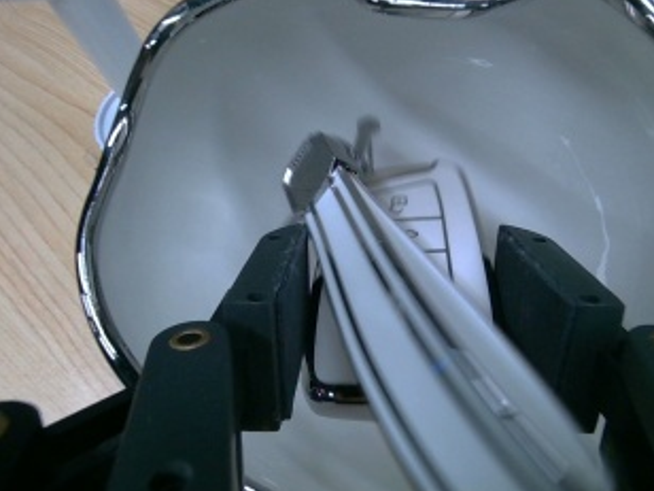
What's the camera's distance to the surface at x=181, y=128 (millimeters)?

Around 120 mm.

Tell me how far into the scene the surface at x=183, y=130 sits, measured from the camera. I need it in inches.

Around 4.7 in.

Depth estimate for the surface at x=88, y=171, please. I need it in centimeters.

Around 22.5 cm.

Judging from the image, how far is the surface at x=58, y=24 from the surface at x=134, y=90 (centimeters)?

Around 21.8 cm.

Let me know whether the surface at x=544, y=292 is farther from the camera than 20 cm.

No.

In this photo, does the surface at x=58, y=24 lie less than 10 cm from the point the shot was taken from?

No.

